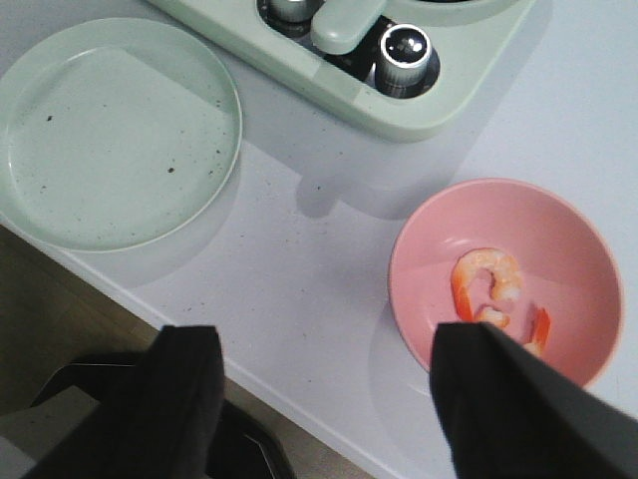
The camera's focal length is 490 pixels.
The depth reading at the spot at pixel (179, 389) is 87mm.
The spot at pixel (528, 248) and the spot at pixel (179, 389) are 293mm apart.
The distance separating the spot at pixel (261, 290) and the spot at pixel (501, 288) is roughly 162mm.
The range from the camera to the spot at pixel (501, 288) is 329mm.
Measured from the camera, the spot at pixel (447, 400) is 100mm away.
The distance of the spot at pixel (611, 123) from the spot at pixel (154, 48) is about 360mm.
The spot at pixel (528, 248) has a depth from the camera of 328mm.
